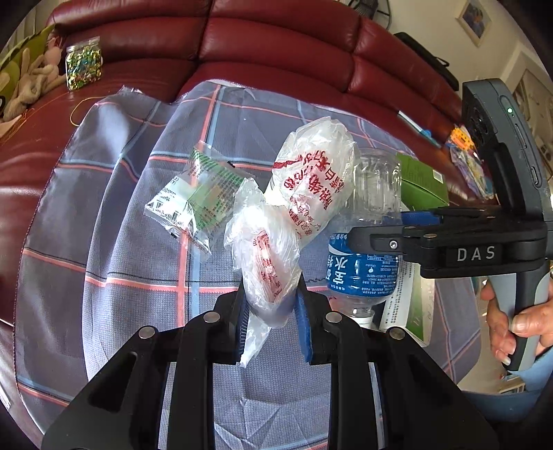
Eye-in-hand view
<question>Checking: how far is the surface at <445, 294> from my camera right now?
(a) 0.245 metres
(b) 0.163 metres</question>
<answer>(a) 0.245 metres</answer>
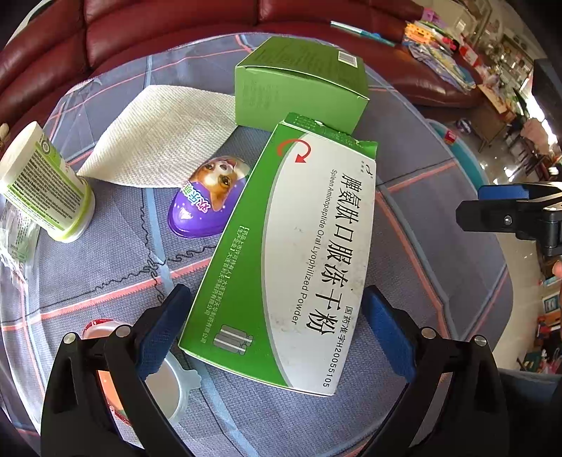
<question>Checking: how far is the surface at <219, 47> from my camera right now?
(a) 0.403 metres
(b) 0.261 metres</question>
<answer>(b) 0.261 metres</answer>
